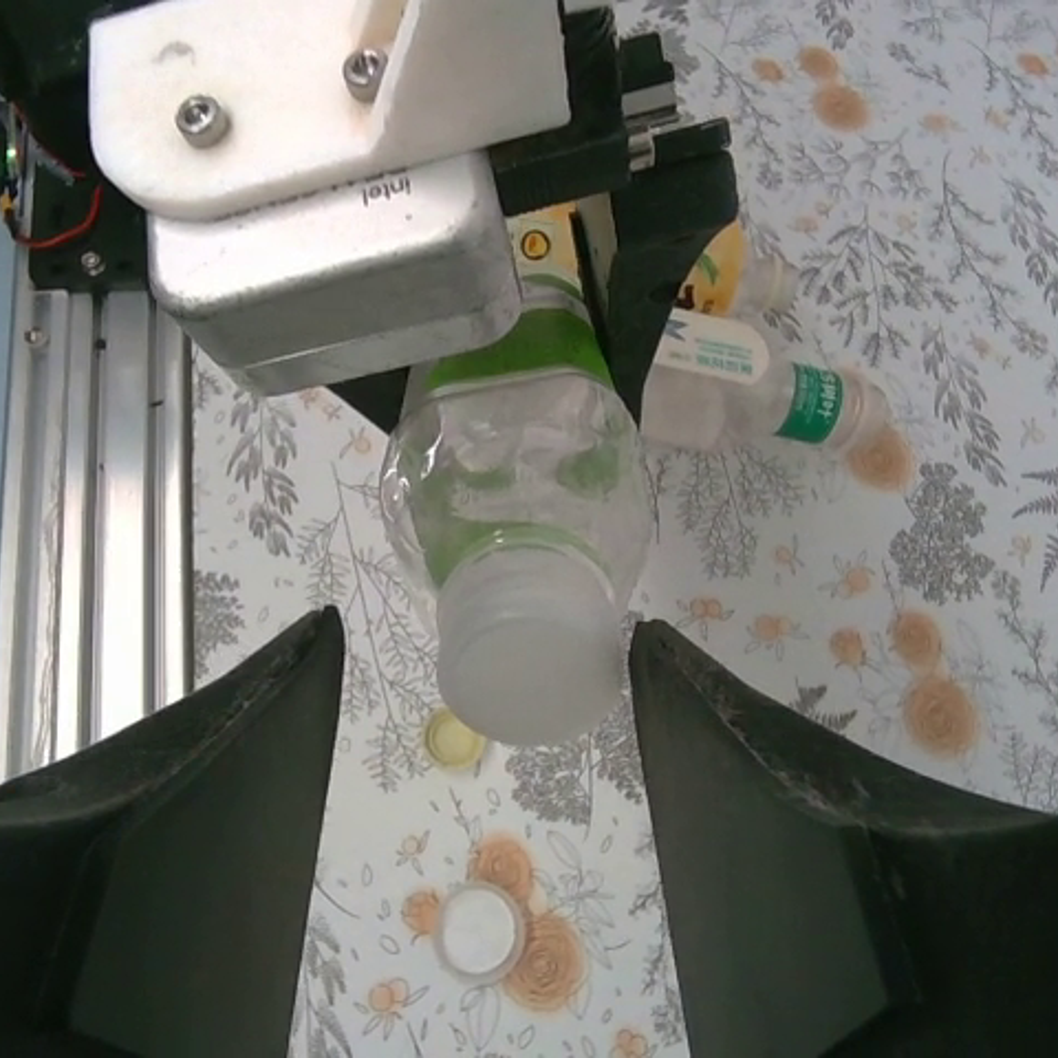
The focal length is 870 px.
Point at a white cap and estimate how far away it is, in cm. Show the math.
Location: (527, 616)
Endpoints: (530, 547), (530, 743)
Apparent size = 743 - 547 = 196 px
Actual size: about 3.4 cm
Distance from the camera = focal length * actual size / apparent size = 870 * 3.4 / 196 = 15.1 cm
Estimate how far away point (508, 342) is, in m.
0.20
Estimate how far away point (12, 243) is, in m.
0.49
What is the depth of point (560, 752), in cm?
42.0
